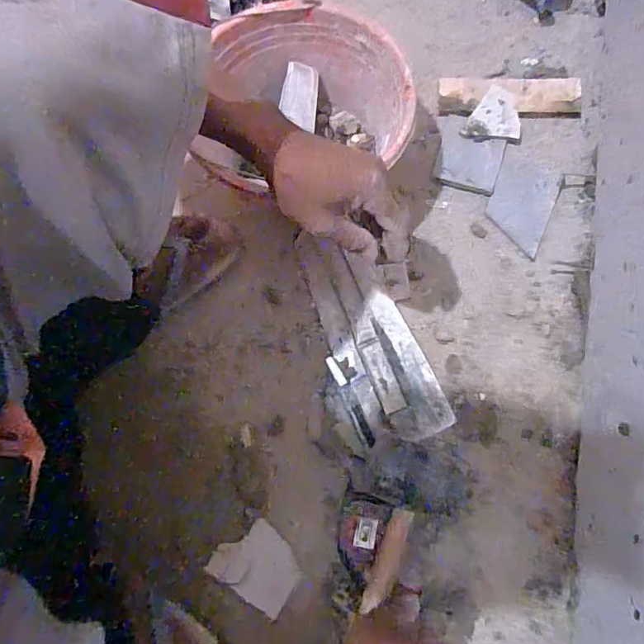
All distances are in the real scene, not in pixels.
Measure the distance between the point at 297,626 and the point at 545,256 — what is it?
0.52 m

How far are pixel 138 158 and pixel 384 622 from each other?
538mm

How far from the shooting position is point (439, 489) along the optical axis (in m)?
0.58

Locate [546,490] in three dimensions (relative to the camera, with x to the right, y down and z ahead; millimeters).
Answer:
(261, 194, 572)

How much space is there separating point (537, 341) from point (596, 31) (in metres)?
0.46

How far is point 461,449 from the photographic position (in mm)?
589

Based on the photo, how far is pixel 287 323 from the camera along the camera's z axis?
0.64 metres

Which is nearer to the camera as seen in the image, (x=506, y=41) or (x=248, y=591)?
(x=248, y=591)

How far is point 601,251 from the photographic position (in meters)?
0.59

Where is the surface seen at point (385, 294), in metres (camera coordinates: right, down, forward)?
(0.081, -0.036, 0.620)

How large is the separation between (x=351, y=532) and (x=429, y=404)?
0.551ft

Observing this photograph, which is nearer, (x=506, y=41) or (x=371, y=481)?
(x=371, y=481)

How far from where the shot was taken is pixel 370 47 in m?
0.55

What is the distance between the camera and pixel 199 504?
0.62 meters

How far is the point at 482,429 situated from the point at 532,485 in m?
0.08

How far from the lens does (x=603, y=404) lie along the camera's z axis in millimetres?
554

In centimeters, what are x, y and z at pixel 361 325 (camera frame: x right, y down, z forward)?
(5.0, 0.3, 61.6)

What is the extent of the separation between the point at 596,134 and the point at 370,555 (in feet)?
1.96

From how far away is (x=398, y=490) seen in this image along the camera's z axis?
1.923 feet

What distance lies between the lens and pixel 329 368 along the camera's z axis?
617 mm
